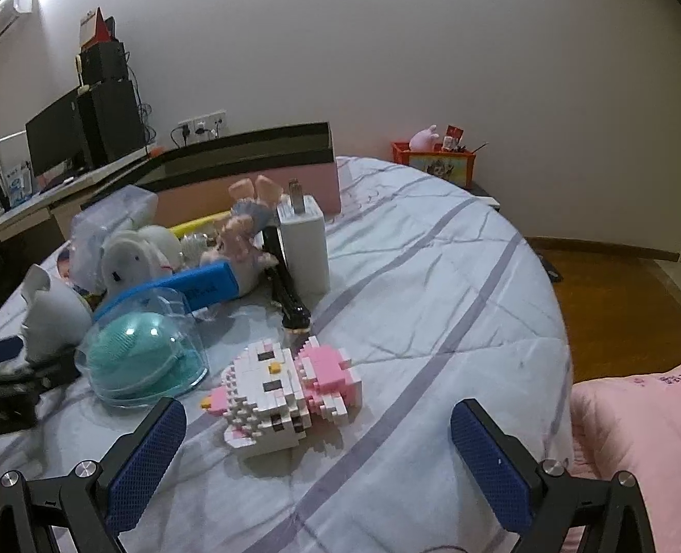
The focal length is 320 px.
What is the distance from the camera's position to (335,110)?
1.252m

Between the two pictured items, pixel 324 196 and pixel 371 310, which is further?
pixel 324 196

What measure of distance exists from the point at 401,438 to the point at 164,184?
0.916ft

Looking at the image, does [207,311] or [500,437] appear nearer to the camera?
[500,437]

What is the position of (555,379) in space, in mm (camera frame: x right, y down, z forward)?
(100, 44, 116)

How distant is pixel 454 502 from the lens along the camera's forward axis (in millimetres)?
79

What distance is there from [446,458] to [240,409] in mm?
73

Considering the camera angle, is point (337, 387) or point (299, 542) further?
point (337, 387)

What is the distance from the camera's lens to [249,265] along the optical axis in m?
0.177

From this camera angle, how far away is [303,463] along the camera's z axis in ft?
0.310

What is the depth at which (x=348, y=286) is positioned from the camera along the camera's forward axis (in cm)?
18.0

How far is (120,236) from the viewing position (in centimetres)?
16.6

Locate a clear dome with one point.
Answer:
(142, 355)

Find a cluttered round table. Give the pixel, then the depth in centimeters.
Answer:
[425,246], 21.3 centimeters

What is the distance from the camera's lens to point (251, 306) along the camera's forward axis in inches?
6.88

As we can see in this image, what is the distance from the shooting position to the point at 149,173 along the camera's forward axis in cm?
40.0

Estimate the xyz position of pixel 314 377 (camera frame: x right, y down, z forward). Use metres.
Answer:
(-0.009, 0.035, 0.106)

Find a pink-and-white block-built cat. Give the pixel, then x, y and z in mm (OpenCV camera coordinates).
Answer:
(286,386), at (-18, 36, 100)

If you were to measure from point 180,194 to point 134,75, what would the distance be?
1.447 metres

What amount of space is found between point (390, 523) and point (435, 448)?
0.031 metres
